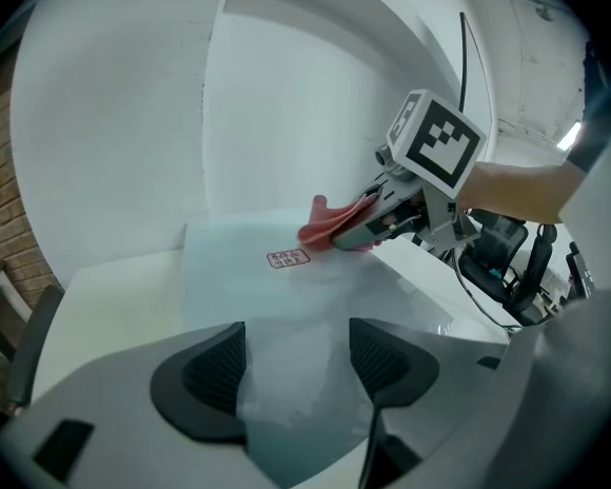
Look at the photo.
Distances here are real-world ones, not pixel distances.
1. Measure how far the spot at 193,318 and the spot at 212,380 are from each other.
Just about 5.8cm.
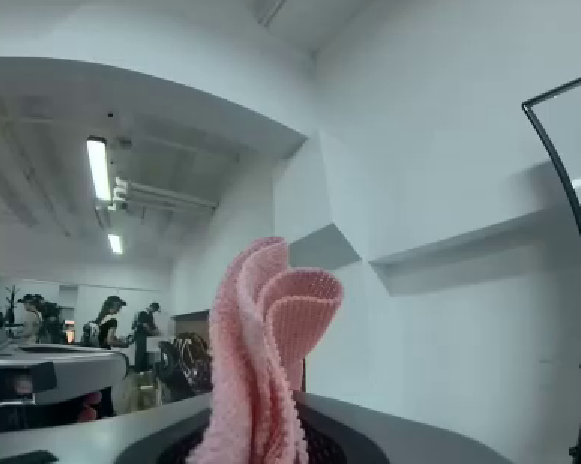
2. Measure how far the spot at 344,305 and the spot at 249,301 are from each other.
Just about 93.9cm.
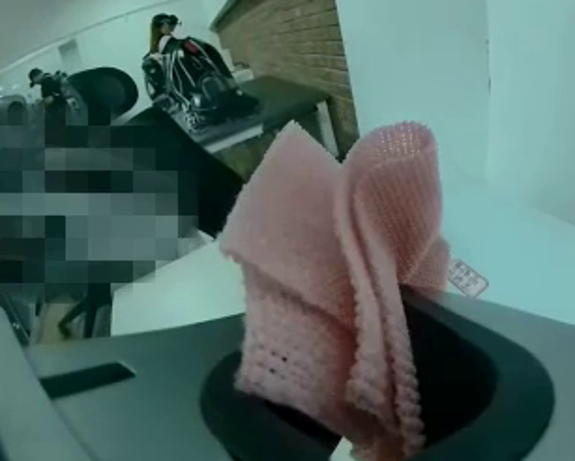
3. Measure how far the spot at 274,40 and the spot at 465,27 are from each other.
Just about 170.5cm.
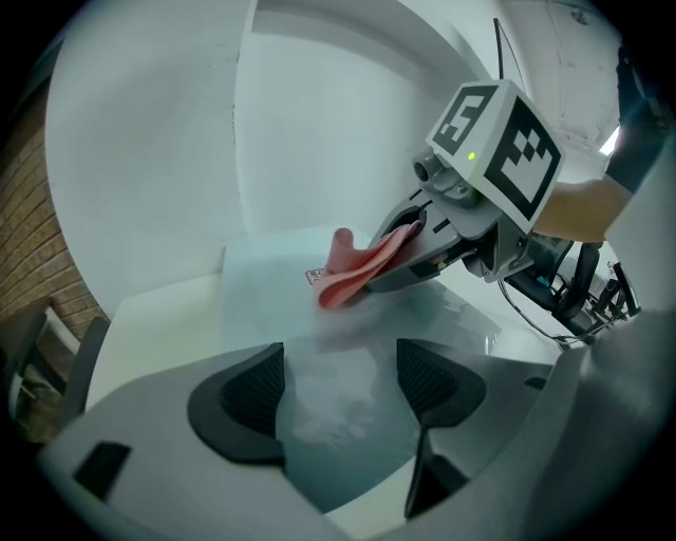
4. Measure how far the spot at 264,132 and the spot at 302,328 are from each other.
Just about 46.7cm.
